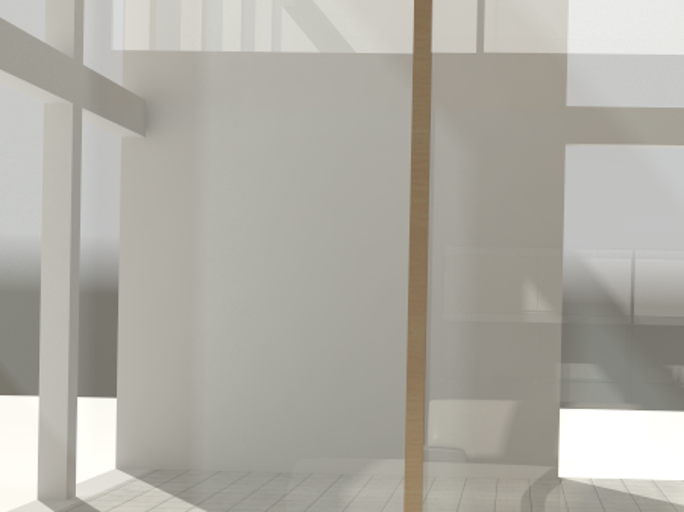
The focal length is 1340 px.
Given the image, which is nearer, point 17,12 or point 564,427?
point 564,427

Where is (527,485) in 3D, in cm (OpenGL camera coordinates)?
(51, -63, -366)

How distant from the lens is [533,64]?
3703 mm

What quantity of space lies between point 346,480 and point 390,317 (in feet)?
1.56

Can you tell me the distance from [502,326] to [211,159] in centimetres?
94

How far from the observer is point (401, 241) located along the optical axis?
376 cm

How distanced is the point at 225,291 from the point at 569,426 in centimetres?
103

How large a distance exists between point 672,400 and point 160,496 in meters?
1.46

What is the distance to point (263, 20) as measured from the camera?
3.83m

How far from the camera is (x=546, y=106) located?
3.69 m

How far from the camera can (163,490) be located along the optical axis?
381 cm

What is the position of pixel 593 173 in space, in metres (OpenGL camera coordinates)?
(0.69, 0.23, -3.67)

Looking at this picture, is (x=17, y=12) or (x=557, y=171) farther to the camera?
(x=17, y=12)

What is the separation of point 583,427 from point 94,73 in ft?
5.55

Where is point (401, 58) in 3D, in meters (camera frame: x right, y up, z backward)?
(0.17, 0.55, -3.78)

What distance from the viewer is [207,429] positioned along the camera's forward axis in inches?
150

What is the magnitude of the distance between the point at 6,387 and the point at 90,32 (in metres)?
1.03

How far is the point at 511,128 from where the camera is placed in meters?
3.70

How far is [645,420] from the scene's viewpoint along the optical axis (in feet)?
11.9

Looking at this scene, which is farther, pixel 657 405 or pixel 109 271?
pixel 109 271

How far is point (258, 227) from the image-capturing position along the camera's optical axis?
3808 mm
